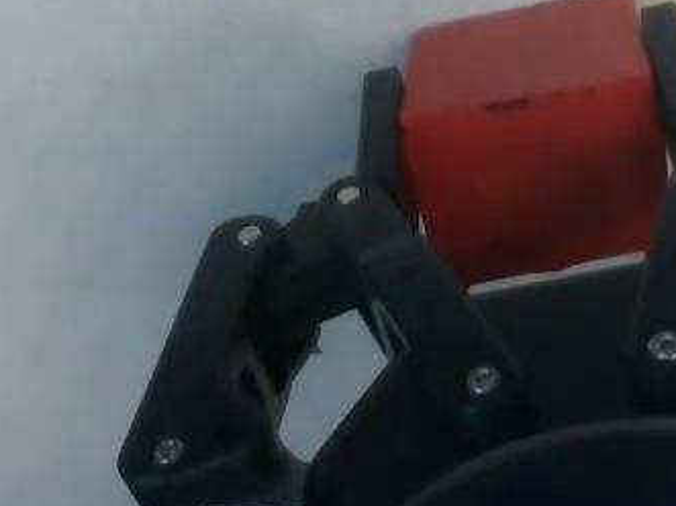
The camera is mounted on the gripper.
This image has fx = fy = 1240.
Operator: How far away does the spot at pixel (276, 194) sit from the point where this was shot?
(1) 179 mm
(2) 104 mm
(3) 535 mm
(4) 310 mm
Robot: (4) 310 mm
Operator: Judging from the image, how far is the spot at pixel (638, 41) from the spot at pixel (276, 194)?
(1) 102 mm
(2) 161 mm
Robot: (1) 102 mm
Operator: Need the closer of the spot at pixel (11, 72) and the spot at pixel (617, 107) to the camera.
(1) the spot at pixel (617, 107)
(2) the spot at pixel (11, 72)
Robot: (1) the spot at pixel (617, 107)
